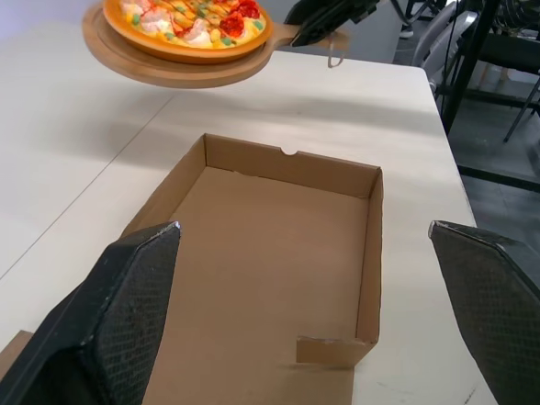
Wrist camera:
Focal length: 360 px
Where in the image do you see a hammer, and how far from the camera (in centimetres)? hammer not found
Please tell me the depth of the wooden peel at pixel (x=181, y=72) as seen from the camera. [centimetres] 32.1 centimetres
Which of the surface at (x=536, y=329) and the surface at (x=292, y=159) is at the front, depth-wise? the surface at (x=536, y=329)
